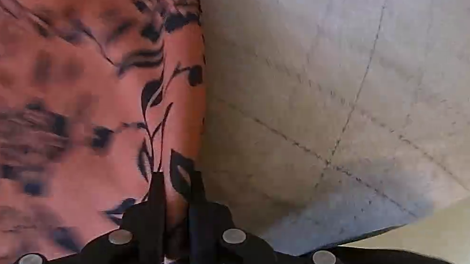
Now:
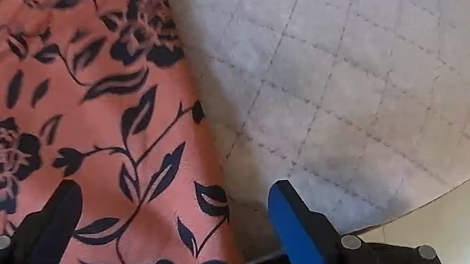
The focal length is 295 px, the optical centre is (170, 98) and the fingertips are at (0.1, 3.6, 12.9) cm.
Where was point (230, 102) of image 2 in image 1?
[266, 99]
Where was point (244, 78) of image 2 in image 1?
[280, 75]
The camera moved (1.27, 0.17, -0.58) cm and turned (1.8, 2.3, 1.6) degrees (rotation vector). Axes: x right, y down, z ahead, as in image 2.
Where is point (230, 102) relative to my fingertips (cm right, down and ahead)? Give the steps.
Match in image 1: (266, 99)
Lens distortion: too large to triangulate
Depth ≈ 16.7 cm
Right of the camera = (x − centre x) × depth / focal length = (230 − 170) × 16.7 / 295 = 3.4 cm
Down from the camera = (y − centre y) × depth / focal length = (102 − 98) × 16.7 / 295 = 0.2 cm
Offset = (right, down, depth) − fingertips = (3.4, 0.2, 16.7) − (0.1, 3.6, 12.9) = (3.3, -3.4, 3.8) cm
Is that point where the fingertips would close? no
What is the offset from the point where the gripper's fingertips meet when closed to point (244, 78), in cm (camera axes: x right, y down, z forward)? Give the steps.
Match in image 1: (280, 75)
Lens distortion: too large to triangulate
Depth ≈ 17.0 cm
Right of the camera = (x − centre x) × depth / focal length = (244 − 170) × 17.0 / 295 = 4.3 cm
Down from the camera = (y − centre y) × depth / focal length = (78 − 98) × 17.0 / 295 = -1.2 cm
Offset = (right, down, depth) − fingertips = (4.3, -1.2, 17.0) − (0.1, 3.6, 12.9) = (4.2, -4.8, 4.1) cm
Is that point where the fingertips would close? no
